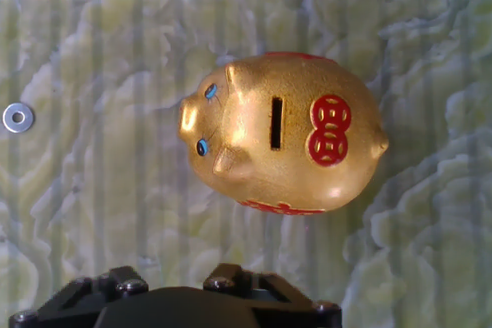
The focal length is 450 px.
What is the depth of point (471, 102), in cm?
44.0
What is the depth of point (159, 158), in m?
0.43
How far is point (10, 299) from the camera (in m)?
0.42
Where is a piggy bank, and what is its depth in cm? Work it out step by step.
Pixel: (282, 134)
Edge pixels: (189, 159), (378, 111)
Span in pixels = sqrt((378 - 189)^2 + (159 - 111)^2) = 195 px
True span: about 14.9 cm
Distance = focal length * true span / span in pixels = 450 * 14.9 / 195 = 34.4 cm
